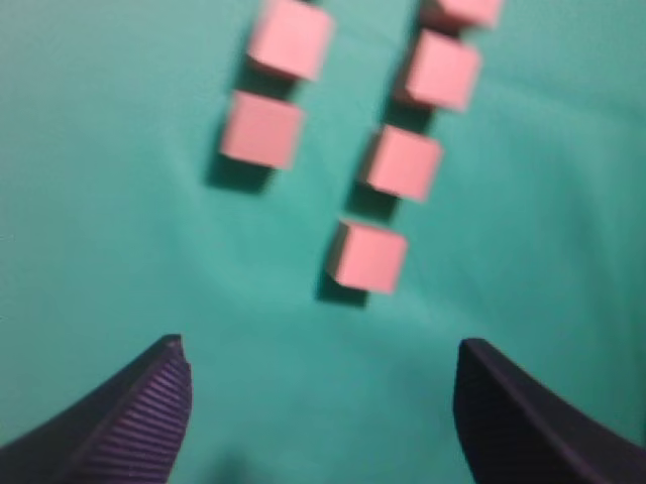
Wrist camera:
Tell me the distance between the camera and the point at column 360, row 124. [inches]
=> 10.7
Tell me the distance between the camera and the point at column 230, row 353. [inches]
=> 10.7
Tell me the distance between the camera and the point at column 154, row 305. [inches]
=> 10.2
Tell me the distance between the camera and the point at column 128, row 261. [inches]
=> 10.0
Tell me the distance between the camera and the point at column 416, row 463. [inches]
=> 12.1
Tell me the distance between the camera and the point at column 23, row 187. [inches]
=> 9.3
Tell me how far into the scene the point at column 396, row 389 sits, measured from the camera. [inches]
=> 11.7
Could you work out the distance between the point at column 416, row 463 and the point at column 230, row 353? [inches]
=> 5.4
